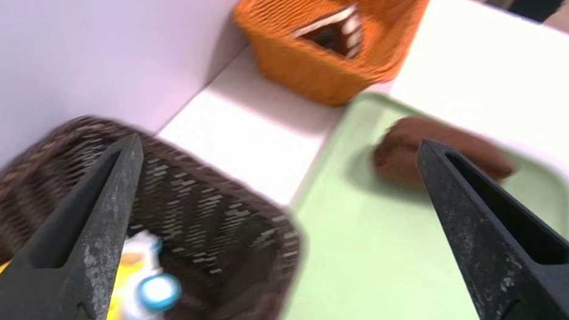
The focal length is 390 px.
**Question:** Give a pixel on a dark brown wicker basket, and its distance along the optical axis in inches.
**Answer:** column 217, row 207, 11.1 in

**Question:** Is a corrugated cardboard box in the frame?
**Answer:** no

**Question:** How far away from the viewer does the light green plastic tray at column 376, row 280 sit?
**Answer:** 14.4 in

